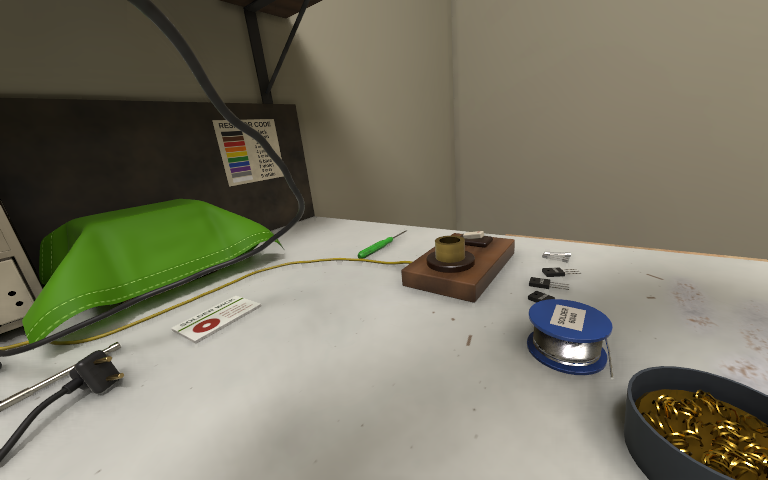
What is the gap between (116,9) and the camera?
1.465 feet

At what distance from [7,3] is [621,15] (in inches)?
54.73

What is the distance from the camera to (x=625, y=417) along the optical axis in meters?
0.17

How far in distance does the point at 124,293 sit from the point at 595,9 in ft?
4.63

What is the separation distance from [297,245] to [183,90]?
32.4cm

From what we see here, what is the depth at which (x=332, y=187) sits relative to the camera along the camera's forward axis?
0.83 meters

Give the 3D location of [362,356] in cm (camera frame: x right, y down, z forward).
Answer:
(-1.8, 9.7, 25.7)

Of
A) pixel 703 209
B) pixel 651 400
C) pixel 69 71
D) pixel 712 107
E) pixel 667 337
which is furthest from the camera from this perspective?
pixel 703 209

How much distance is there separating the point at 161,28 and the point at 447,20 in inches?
55.19

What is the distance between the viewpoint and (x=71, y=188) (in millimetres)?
424

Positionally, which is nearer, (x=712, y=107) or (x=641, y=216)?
(x=712, y=107)

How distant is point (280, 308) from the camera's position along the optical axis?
34.8cm

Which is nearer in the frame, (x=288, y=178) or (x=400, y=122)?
(x=288, y=178)

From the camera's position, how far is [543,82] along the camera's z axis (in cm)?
113.0

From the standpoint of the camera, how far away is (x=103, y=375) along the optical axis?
0.804 ft

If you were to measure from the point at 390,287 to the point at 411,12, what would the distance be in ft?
3.42

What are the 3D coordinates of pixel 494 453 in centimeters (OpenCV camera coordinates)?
(6.1, 11.8, 17.0)

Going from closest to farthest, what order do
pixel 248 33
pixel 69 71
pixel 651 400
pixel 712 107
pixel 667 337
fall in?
pixel 651 400 < pixel 667 337 < pixel 69 71 < pixel 248 33 < pixel 712 107

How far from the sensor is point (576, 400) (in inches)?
7.77

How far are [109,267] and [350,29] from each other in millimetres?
782

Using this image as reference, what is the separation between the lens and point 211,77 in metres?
0.56

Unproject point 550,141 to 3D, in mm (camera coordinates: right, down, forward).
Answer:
(634, -375, 1174)
